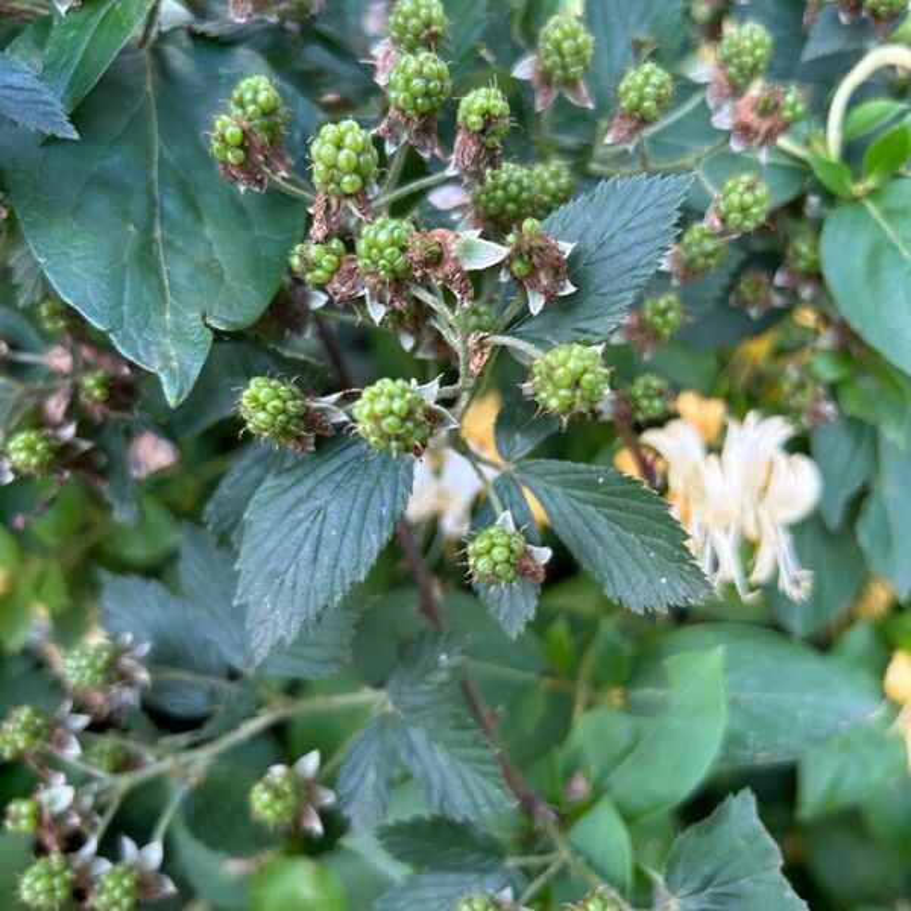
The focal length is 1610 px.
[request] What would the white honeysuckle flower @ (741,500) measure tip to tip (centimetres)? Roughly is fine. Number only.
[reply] 4
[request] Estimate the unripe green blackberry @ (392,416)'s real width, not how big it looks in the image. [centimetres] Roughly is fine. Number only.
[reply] 1
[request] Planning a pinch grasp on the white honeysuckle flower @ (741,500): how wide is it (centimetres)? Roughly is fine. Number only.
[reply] 3
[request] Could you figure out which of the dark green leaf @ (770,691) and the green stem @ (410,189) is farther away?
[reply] dark green leaf
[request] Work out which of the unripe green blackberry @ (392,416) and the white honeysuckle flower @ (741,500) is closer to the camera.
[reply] unripe green blackberry
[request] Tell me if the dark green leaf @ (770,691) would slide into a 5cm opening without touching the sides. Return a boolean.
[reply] true
